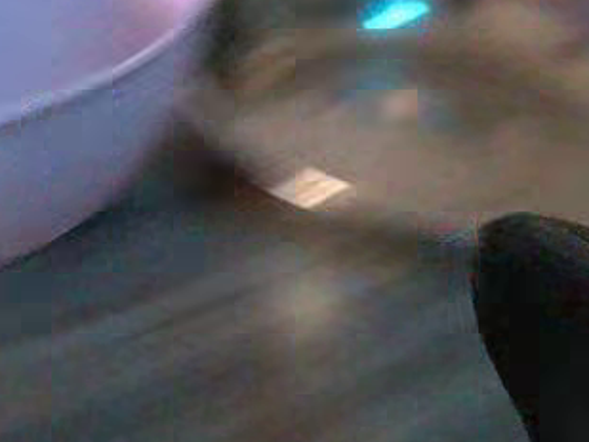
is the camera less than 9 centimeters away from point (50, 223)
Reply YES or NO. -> NO.
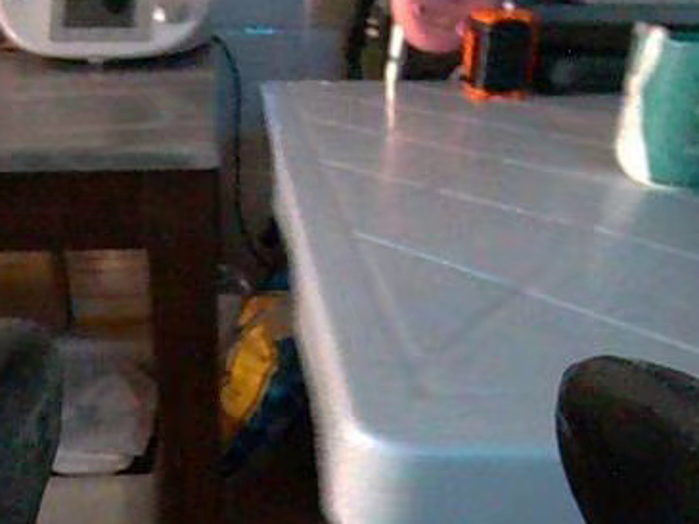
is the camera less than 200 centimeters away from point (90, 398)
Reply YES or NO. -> YES.
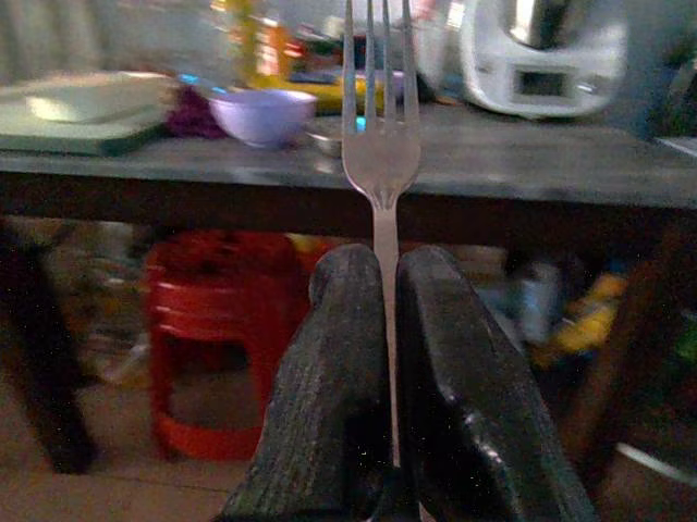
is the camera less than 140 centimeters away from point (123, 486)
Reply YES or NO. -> YES.
